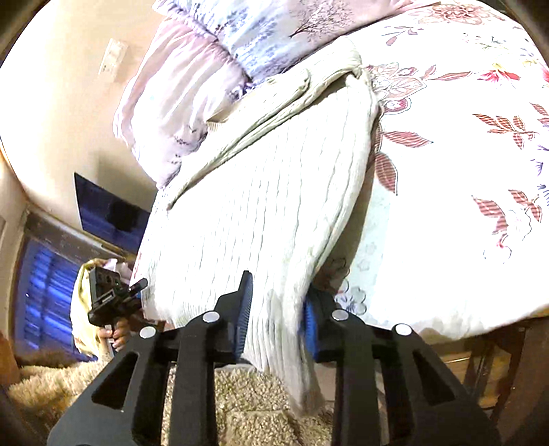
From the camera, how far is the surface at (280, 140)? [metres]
roughly 0.222 m
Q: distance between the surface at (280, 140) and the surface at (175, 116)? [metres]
roughly 0.389 m
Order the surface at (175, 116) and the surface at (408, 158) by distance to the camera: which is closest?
the surface at (408, 158)
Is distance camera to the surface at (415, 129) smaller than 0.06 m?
no
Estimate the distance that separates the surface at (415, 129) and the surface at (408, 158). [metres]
roughly 0.028 m
